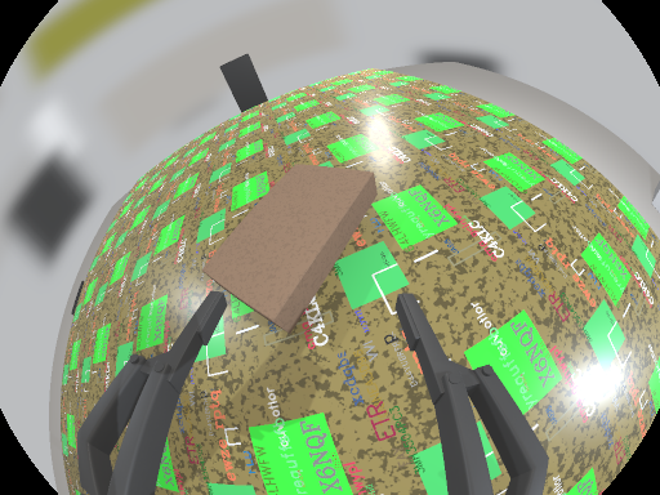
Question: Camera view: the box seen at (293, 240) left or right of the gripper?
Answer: Left

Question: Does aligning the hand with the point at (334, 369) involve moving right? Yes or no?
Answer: Yes

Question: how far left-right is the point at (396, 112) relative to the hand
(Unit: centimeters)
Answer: Right: 14.1 cm

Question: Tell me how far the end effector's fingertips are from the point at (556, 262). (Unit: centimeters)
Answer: 21.9 cm

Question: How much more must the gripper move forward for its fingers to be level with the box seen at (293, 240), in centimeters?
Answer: 8.4 cm

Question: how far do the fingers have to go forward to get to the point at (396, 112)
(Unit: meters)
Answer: 0.360 m

